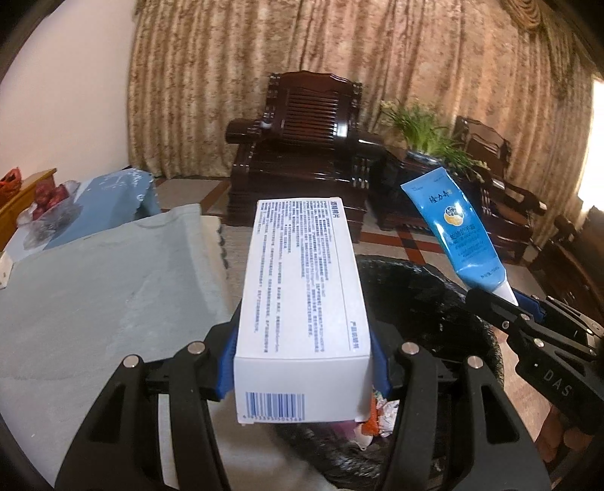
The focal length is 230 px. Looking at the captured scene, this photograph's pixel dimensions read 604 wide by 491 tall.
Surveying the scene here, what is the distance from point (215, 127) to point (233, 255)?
53.93 inches

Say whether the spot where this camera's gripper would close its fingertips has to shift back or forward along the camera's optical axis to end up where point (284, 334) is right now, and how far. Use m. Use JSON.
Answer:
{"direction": "back", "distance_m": 0.044}

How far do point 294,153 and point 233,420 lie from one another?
5.573 feet

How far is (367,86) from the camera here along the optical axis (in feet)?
4.97

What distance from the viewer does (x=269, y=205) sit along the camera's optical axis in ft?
0.46

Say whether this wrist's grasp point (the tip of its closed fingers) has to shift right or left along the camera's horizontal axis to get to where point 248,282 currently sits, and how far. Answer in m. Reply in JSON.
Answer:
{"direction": "left", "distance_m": 0.025}

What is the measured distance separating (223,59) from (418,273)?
7.160 feet

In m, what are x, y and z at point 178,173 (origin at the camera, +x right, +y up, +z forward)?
(-1.264, 0.747, 2.019)

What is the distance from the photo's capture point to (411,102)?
1467 millimetres

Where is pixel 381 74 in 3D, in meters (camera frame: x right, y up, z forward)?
(0.629, 1.403, 1.423)

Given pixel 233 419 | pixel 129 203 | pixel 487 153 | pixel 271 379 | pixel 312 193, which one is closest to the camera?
pixel 271 379

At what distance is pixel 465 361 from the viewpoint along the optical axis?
61 millimetres

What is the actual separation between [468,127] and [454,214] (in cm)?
216.5

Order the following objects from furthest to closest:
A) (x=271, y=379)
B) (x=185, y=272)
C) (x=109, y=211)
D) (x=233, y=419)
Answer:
(x=109, y=211) → (x=185, y=272) → (x=233, y=419) → (x=271, y=379)

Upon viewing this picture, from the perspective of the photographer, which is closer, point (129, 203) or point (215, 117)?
point (129, 203)

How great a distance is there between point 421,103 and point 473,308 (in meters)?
1.98

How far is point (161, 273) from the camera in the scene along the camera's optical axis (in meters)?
0.32

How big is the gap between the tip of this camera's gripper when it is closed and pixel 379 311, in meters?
0.31

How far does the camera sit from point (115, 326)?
0.23 metres

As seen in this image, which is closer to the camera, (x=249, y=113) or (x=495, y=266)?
(x=495, y=266)

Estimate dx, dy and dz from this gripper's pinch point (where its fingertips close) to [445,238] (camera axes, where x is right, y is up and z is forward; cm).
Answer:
(10.4, 4.2, 1.8)

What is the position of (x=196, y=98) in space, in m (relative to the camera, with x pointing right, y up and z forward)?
(-0.978, 1.351, 1.620)

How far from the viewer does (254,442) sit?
6.22 inches

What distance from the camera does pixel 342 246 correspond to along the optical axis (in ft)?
0.39

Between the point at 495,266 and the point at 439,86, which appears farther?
the point at 439,86

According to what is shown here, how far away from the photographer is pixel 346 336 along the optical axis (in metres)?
0.09

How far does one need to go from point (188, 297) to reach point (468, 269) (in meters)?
0.32
